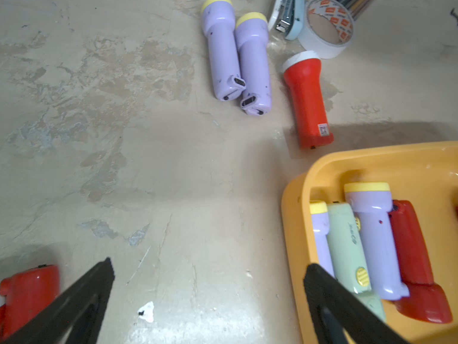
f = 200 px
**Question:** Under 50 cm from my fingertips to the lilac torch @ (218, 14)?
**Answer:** yep

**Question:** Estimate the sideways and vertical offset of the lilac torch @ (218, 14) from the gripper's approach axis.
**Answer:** 0.9 cm to the right, 12.9 cm up

